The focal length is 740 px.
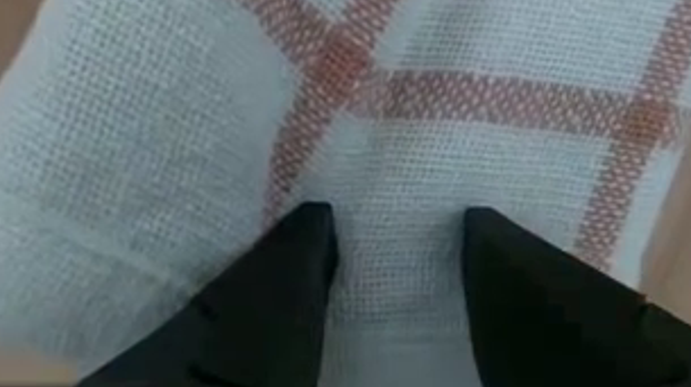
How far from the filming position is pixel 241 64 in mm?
95

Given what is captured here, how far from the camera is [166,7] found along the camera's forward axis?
87 mm

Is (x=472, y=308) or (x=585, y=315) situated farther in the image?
(x=472, y=308)

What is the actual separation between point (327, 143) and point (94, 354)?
42 mm

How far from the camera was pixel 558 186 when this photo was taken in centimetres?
11.4

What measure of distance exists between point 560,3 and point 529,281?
4.7 centimetres

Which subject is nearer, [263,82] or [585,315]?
[585,315]

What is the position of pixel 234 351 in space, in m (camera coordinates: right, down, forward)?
(-0.010, 0.014, 0.065)

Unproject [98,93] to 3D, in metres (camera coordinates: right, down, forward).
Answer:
(-0.030, -0.012, 0.087)

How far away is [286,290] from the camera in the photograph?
3.10 inches

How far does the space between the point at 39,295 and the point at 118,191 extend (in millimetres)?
16

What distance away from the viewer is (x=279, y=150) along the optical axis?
10.4cm

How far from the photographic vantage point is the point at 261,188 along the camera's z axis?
0.336 ft

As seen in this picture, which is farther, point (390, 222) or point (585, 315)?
point (390, 222)

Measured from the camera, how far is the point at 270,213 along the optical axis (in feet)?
0.344

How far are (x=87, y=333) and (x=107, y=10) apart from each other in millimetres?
41

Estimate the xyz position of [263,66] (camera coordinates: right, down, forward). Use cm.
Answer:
(-1.1, -1.7, 9.8)

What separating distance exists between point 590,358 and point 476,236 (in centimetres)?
3.2

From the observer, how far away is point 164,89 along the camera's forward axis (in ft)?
0.294

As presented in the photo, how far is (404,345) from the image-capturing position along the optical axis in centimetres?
11.4
